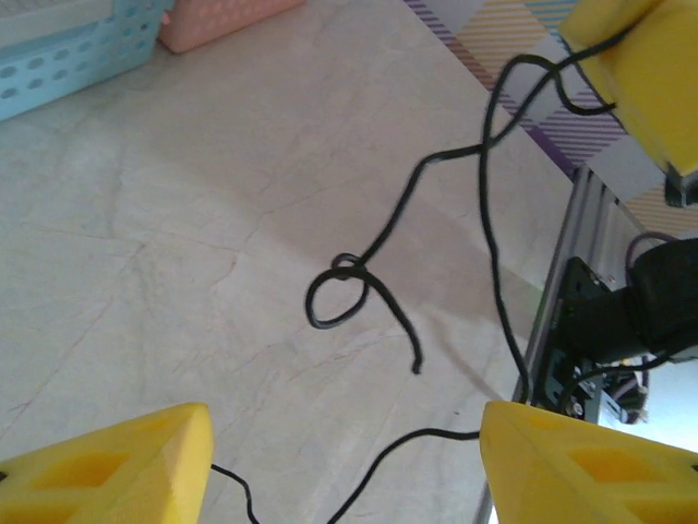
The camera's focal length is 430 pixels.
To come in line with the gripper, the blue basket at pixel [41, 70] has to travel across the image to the right.
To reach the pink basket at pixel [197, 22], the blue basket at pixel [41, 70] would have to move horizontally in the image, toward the right.
